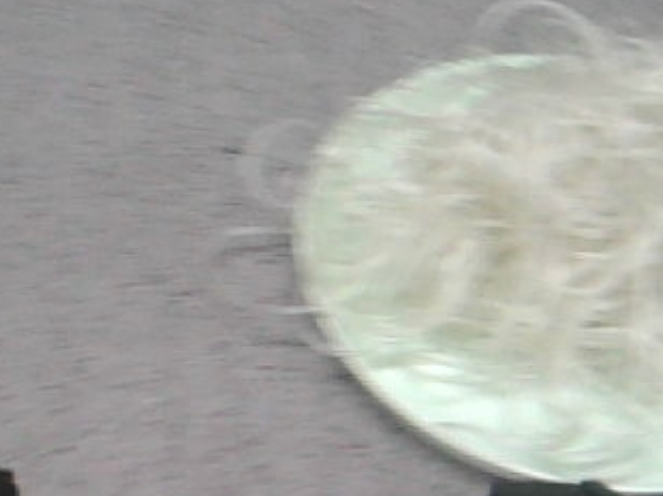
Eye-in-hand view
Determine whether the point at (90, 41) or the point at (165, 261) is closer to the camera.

The point at (165, 261) is closer.

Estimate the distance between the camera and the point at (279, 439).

31.5 centimetres, roughly.

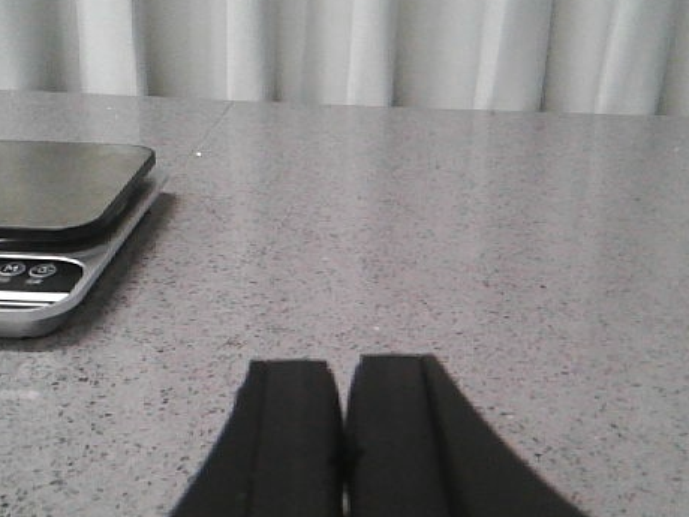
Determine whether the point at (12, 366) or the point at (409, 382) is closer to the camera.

The point at (409, 382) is closer.

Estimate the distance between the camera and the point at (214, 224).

45.6 centimetres, roughly.

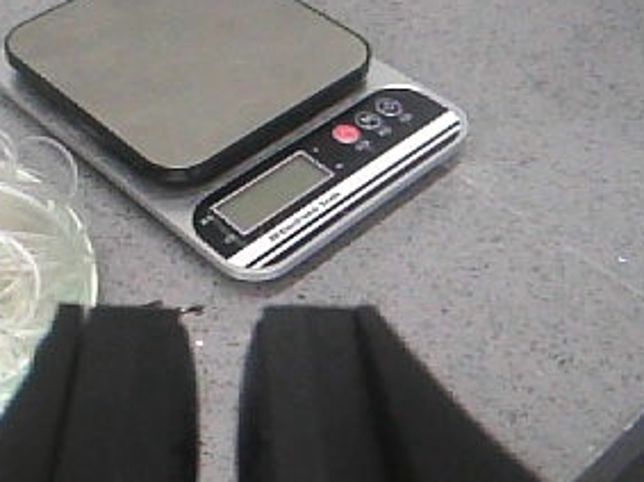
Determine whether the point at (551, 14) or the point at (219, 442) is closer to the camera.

The point at (219, 442) is closer.

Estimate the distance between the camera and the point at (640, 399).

44.0 centimetres, roughly.

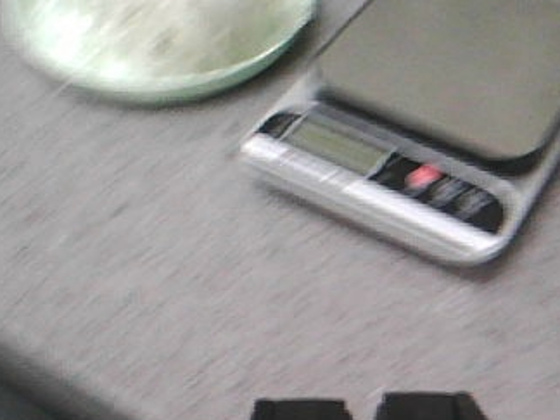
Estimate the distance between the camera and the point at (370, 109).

44.5 centimetres, roughly.

